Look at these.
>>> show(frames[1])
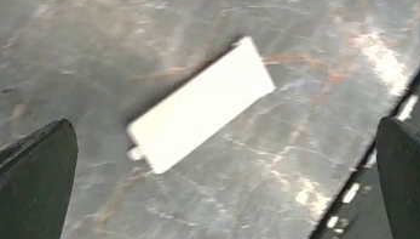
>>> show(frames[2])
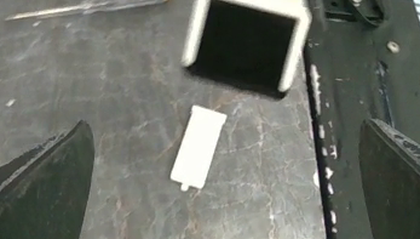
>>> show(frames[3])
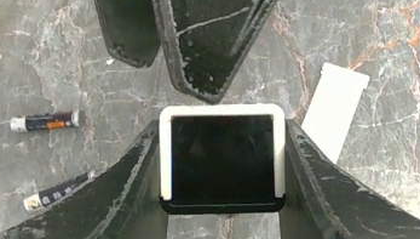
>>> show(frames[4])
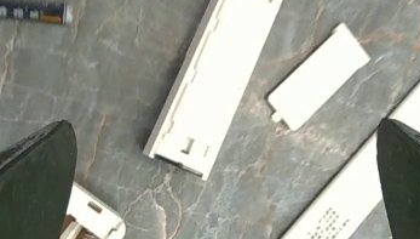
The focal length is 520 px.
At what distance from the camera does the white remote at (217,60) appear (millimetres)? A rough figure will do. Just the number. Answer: 241
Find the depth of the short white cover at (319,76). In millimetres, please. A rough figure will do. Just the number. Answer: 278
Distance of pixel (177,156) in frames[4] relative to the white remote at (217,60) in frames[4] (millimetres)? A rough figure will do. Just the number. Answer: 47
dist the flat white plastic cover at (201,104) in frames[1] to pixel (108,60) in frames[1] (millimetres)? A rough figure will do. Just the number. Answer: 41
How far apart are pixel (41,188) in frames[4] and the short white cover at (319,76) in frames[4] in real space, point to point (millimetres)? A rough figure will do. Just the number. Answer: 186
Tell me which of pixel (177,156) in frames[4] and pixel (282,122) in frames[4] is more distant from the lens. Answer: pixel (282,122) in frames[4]
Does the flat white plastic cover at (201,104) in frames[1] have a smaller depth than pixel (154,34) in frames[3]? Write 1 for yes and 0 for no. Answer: 0
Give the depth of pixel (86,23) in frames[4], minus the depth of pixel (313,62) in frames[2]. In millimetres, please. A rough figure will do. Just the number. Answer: -189
